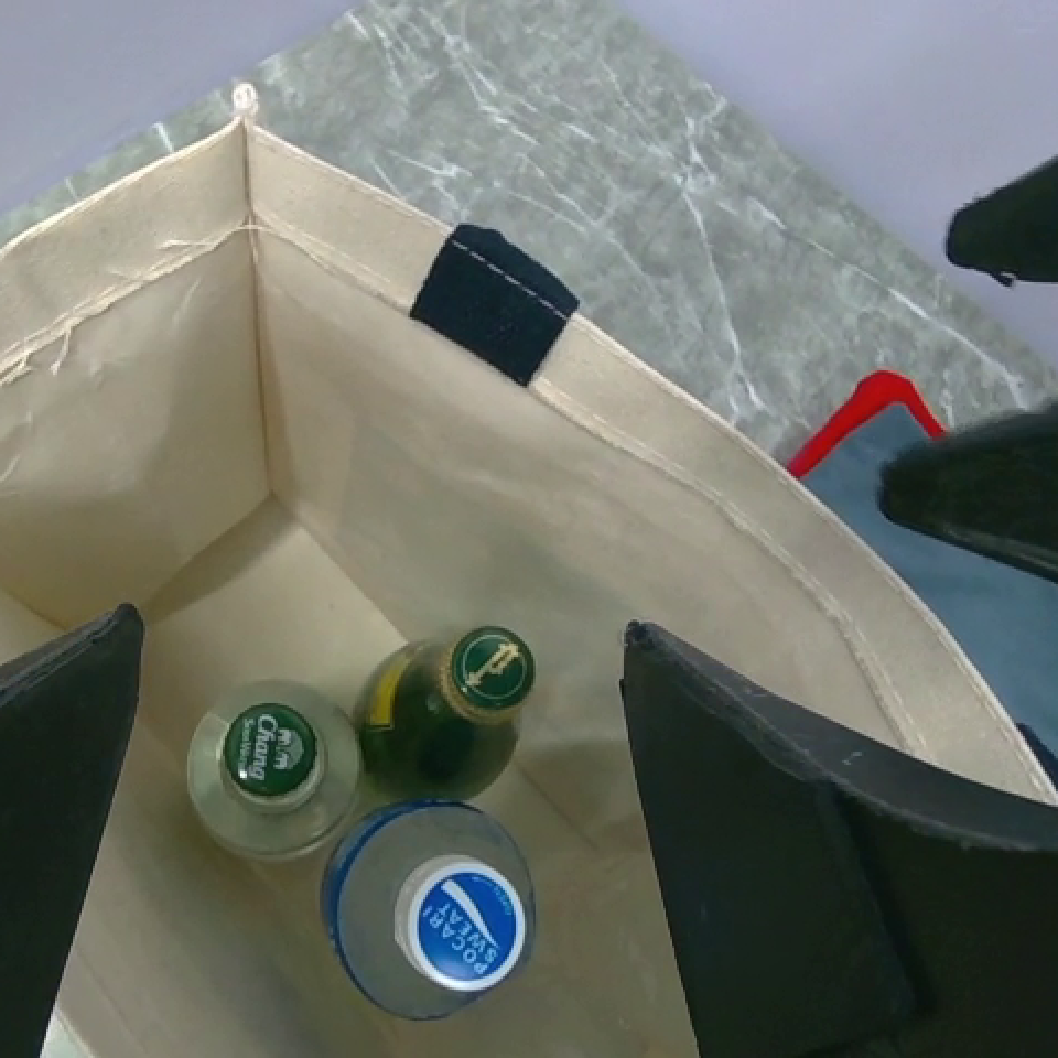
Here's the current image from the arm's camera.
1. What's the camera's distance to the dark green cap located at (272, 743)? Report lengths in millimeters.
Around 254 mm.
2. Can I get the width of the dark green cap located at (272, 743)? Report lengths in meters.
0.027 m
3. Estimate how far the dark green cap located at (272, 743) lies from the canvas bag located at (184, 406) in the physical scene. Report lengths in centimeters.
That's roughly 11.1 cm.
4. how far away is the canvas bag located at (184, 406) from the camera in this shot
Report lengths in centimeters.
Estimated at 28.0 cm.
